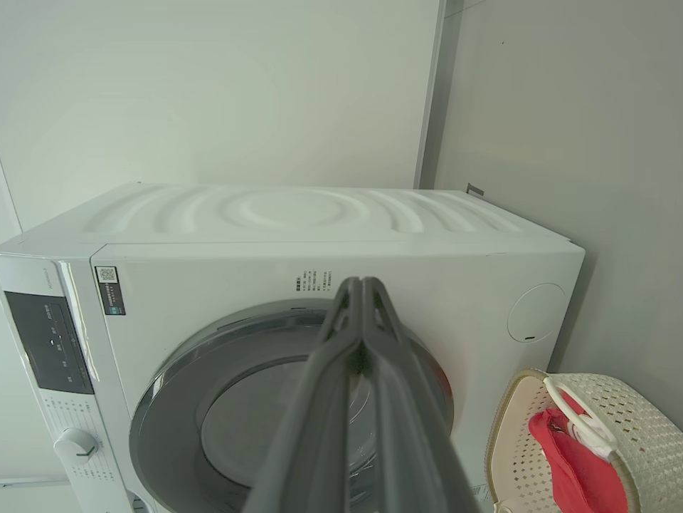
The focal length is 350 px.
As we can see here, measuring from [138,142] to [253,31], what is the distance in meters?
0.412

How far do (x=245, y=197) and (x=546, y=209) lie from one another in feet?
1.940

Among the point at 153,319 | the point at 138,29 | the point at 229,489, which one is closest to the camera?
the point at 153,319

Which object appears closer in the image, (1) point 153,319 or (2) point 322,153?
(1) point 153,319

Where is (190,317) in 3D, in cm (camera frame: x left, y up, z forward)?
(20.2, -8.1, 46.2)

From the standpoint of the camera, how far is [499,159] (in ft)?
2.664

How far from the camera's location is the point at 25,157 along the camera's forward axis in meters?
0.925

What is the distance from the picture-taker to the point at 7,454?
1.190 m

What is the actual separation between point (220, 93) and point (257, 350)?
737mm

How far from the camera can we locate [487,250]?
0.476 meters

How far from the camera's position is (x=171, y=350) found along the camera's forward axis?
48.2cm

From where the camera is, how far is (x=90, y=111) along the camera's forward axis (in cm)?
91.0

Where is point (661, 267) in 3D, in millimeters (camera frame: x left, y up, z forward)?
(-417, -13, 432)

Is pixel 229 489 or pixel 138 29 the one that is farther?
pixel 138 29

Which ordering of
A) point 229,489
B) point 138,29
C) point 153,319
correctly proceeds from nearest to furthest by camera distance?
point 153,319 < point 229,489 < point 138,29

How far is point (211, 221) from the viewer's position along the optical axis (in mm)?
587

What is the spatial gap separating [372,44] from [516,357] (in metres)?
0.836

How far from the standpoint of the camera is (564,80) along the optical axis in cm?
60.8

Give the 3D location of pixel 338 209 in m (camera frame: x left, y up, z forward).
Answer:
(0.007, 0.088, 0.658)

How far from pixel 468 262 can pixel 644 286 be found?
24.6cm

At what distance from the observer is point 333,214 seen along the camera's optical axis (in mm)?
625

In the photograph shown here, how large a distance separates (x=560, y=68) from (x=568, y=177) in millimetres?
192

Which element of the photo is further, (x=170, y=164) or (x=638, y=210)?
(x=170, y=164)
